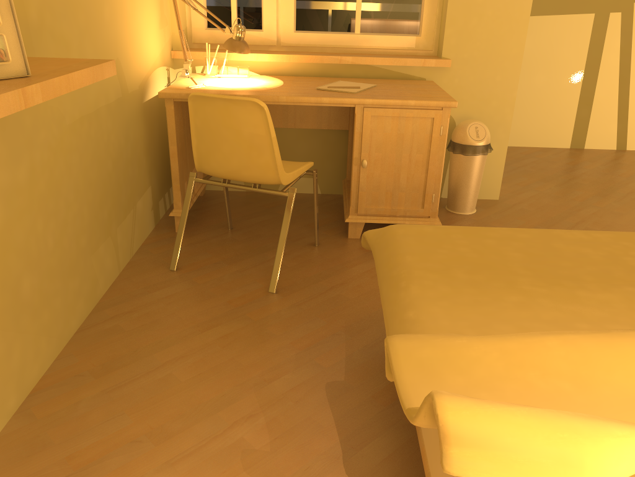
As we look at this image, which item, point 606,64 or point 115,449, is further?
point 606,64

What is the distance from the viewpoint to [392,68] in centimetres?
317

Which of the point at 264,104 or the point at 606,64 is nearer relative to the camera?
the point at 264,104

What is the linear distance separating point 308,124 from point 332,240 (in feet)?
2.62

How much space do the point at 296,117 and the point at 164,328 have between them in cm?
163

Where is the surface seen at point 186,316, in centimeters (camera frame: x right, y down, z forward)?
(-51, 30, 214)

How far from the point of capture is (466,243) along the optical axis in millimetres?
1801

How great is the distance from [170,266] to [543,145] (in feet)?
11.7

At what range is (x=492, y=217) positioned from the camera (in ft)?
10.5

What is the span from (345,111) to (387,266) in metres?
1.71

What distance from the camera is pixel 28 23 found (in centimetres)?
163

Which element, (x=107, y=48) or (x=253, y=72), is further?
(x=253, y=72)

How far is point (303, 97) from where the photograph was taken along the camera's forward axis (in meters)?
2.55

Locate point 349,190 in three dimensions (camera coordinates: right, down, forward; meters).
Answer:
(0.18, -0.27, 3.16)

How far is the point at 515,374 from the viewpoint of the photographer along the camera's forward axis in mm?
1160

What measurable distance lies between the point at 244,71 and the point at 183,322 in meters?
1.57

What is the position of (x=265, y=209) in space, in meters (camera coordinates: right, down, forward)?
(-0.30, -0.17, 3.21)

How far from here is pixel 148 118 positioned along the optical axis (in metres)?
2.76

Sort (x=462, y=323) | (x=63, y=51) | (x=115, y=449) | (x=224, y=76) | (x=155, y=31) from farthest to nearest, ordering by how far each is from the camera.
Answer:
(x=224, y=76) > (x=155, y=31) > (x=63, y=51) > (x=115, y=449) > (x=462, y=323)

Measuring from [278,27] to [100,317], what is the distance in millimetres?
1998

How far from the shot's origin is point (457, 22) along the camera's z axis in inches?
121

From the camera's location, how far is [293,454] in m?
1.51

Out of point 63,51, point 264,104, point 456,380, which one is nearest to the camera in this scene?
point 456,380
